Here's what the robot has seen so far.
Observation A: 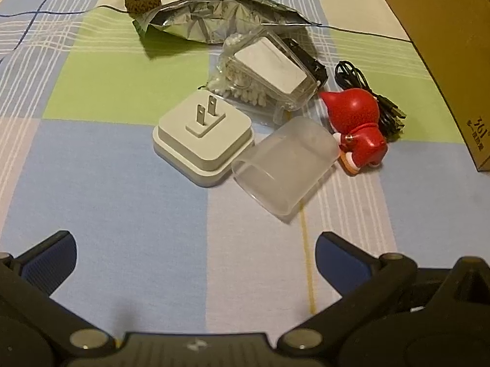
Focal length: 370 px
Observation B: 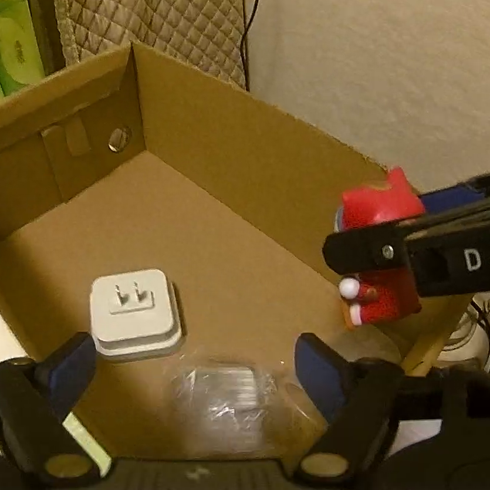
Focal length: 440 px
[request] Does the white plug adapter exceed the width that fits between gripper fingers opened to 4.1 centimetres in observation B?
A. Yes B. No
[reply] A
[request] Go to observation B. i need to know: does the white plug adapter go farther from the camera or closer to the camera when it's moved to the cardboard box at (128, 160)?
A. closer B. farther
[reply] B
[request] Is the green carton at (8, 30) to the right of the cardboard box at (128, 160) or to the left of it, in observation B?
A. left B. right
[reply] A
